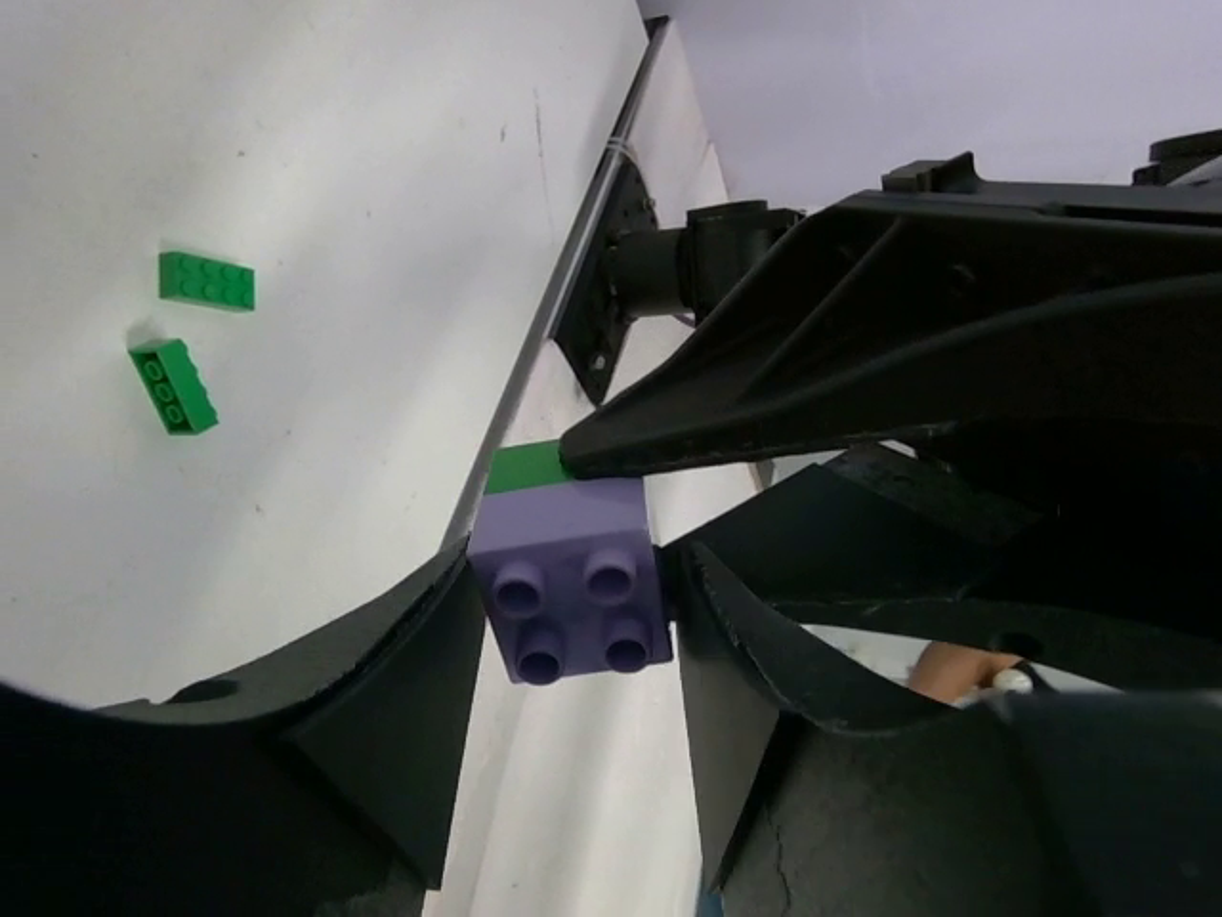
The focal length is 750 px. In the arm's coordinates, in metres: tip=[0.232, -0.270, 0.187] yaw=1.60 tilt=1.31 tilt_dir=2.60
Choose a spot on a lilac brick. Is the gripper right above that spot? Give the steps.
Lilac brick: pixel (558, 553)
Where the gripper would land: (66, 530)
Offset right in the picture: about -0.020 m, ignoring height (the point only appears right of the landing spot because of the viewpoint)
Offset up in the picture: about 0.001 m
Picture right, in the arm's axes = (cos(yaw), sin(yaw)) = (cos(1.60), sin(1.60)) = (-0.029, 1.000)
Picture up, in the arm's axes = (-sin(yaw), cos(yaw)) = (-1.000, -0.029)
Move = offset right * picture right + offset up * picture up = -0.020 * (-0.029, 1.000) + 0.001 * (-1.000, -0.029) = (0.000, -0.020) m
New position = tip + move = (0.232, -0.270) + (0.000, -0.020) = (0.232, -0.290) m
Distance to move = sqrt(0.000^2 + (-0.020)^2) = 0.02000 m
Lined up (within 0.02 m)? 0.02000 >= 0.02, so no
